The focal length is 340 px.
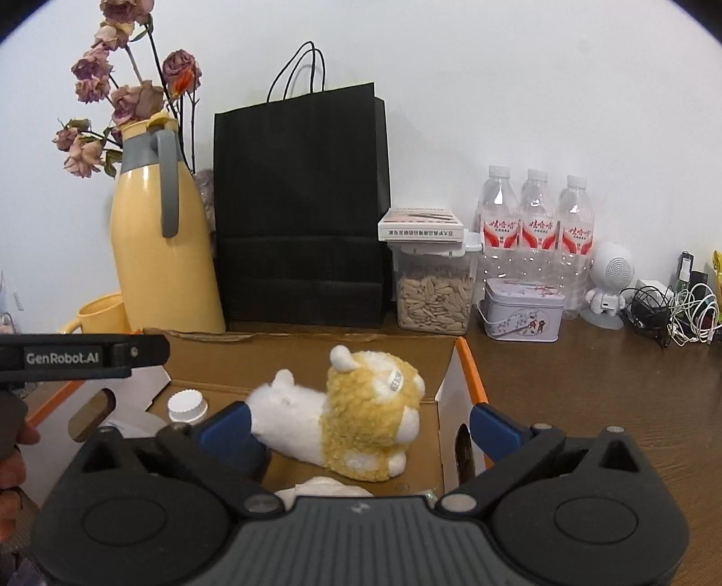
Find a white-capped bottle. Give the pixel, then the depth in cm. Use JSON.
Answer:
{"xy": [186, 406], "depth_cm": 27.0}

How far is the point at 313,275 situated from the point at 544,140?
416 millimetres

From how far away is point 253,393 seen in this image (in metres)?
0.226

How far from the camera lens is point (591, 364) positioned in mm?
337

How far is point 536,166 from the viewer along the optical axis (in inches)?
17.73

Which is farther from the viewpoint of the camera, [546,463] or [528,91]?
[528,91]

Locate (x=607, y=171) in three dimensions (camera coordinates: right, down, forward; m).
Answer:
(0.403, -0.212, 0.419)

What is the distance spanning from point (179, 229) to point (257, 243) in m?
0.131

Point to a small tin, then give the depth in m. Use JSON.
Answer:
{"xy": [524, 311], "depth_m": 0.392}

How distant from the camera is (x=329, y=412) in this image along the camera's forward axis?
176mm

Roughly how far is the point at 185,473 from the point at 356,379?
112mm

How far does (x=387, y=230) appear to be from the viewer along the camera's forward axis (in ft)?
1.232

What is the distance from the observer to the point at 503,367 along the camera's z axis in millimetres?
350

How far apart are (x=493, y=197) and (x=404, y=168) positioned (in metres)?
0.143

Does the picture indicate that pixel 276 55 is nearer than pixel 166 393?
No

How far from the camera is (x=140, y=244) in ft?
1.102

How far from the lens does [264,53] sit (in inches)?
18.34

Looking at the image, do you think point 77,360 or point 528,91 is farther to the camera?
point 528,91

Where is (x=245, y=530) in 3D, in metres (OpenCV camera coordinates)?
(-0.020, 0.039, 0.044)
